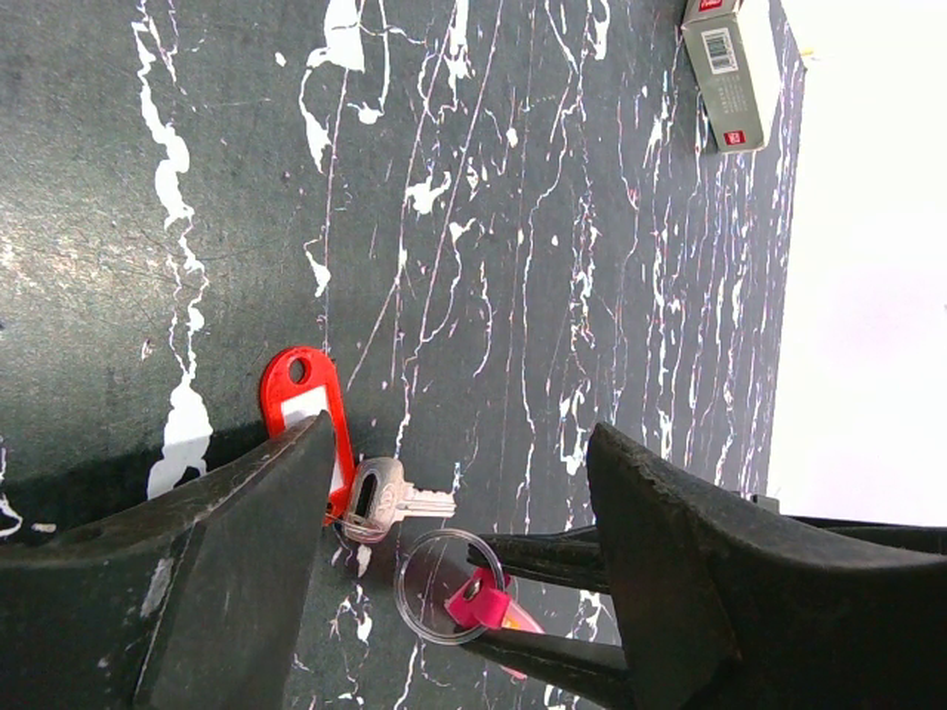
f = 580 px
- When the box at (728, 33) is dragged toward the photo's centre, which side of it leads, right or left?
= left
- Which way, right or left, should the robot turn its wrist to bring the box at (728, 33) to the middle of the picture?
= right
